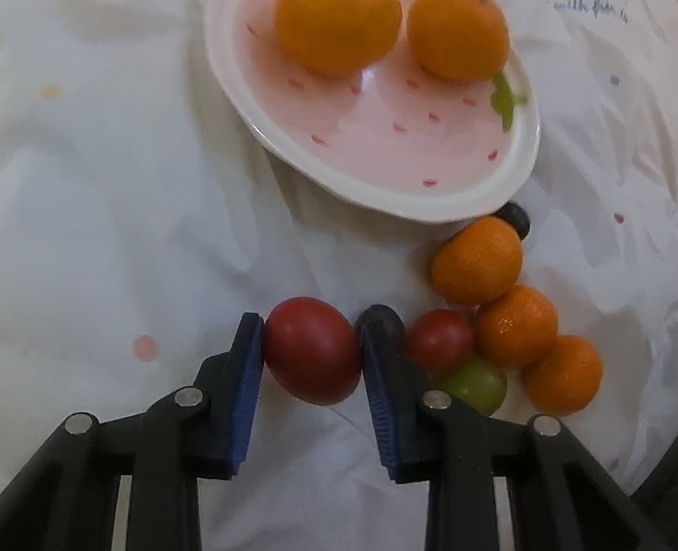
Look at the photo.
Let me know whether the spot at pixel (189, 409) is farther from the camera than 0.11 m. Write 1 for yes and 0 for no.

0

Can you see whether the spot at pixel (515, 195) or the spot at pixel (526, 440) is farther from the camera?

spot at pixel (515, 195)

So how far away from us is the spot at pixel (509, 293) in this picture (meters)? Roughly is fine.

0.16

